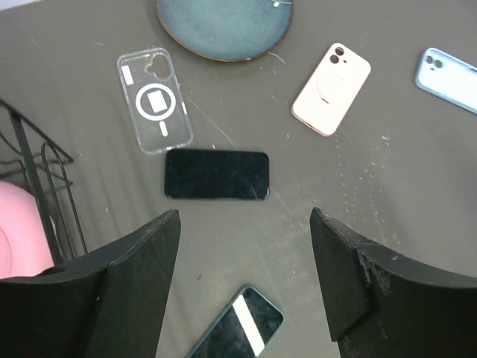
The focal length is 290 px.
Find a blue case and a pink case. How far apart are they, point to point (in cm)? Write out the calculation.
Blue case: at (448, 78), depth ≈ 49.9 cm
Pink case: at (331, 89), depth ≈ 45.5 cm
Difference in the image plane ≈ 22.0 cm
Depth difference = 49.9 - 45.5 = 4.4 cm
Straight-line distance = sqrt(difference in the image plane^2 + depth difference^2) = sqrt(22.0^2 + 4.4^2) = 22.4 cm
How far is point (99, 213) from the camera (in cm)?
38.5
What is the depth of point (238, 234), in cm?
40.7
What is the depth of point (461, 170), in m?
0.475
